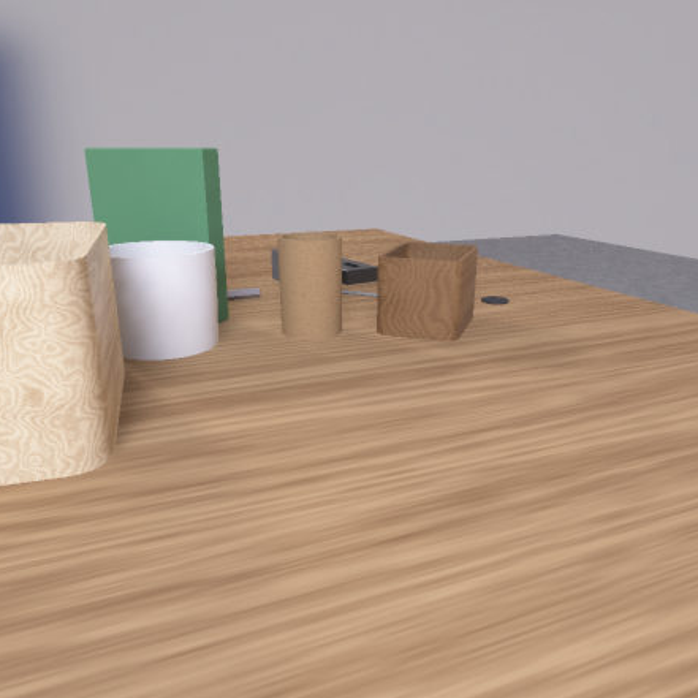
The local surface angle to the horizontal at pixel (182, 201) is 90°.
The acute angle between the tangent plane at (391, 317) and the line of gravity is 0°.
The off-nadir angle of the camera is 72°.
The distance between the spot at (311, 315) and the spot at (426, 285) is 8 cm.
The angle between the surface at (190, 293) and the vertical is 1°.
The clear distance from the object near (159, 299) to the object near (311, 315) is 4 cm.
